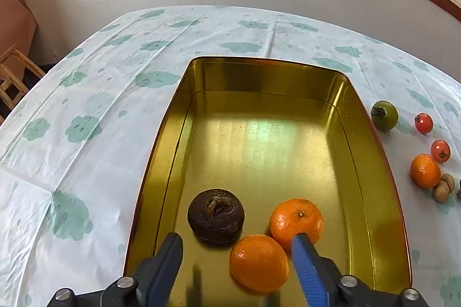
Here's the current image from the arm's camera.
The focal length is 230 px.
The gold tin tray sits 22.7 cm from the camera.
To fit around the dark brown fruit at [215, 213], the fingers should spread 3.9 cm.
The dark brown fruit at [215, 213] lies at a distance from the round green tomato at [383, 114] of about 22.5 cm.
